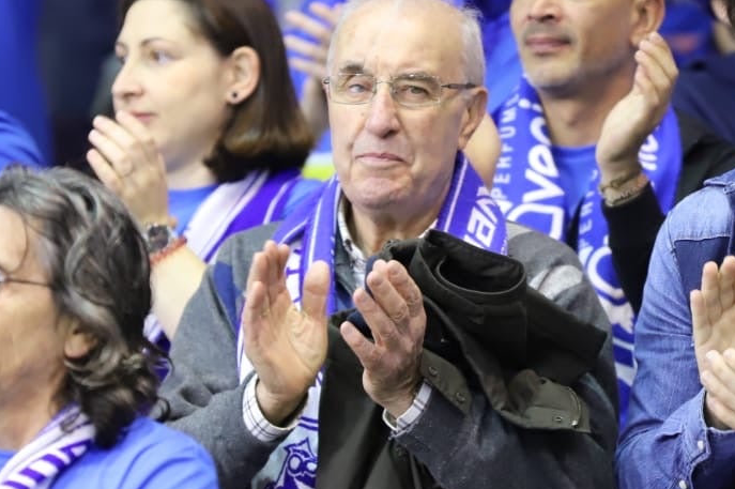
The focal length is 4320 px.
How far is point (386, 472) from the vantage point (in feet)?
20.3

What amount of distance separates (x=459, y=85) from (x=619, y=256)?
400 millimetres

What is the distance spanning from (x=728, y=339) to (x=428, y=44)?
1.21 meters

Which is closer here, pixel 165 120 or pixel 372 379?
pixel 372 379

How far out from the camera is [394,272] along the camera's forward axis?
5.91 meters

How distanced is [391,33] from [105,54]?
221 inches

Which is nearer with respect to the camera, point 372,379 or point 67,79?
point 372,379

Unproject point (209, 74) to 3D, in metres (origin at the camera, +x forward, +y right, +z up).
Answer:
(7.97, -0.29, 0.31)

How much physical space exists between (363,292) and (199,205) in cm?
199

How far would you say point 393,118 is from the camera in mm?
6590

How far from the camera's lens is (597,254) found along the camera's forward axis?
7327 millimetres

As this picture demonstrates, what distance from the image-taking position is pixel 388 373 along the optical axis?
19.7 ft

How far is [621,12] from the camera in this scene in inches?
310

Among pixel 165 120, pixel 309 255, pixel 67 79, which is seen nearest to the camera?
pixel 309 255

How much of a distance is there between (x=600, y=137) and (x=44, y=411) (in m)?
1.59

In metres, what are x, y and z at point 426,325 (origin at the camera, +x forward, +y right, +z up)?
(6.10, 0.08, -0.11)

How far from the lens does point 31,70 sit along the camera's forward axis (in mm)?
12337

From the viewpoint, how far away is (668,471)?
6.06 meters

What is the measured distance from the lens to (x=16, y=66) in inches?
484

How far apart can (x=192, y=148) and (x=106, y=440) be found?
2368 millimetres

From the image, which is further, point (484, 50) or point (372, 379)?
point (484, 50)

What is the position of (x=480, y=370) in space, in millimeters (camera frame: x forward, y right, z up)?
(6091, 160, -178)

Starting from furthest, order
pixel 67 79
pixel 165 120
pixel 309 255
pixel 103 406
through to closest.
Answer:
pixel 67 79 → pixel 165 120 → pixel 309 255 → pixel 103 406
